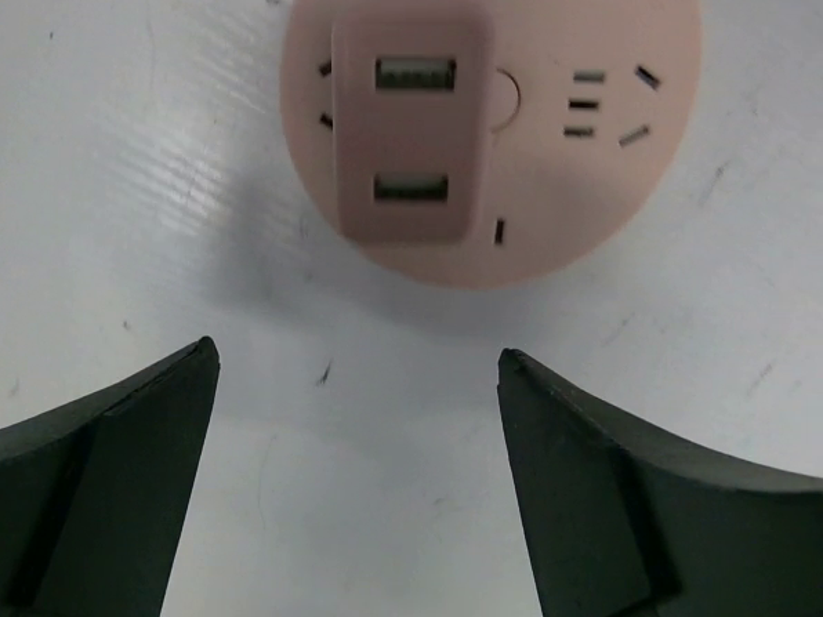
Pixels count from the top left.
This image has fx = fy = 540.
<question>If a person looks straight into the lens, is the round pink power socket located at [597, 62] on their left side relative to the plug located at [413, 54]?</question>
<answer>yes</answer>
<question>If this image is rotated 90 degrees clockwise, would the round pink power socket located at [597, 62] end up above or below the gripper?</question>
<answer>below</answer>
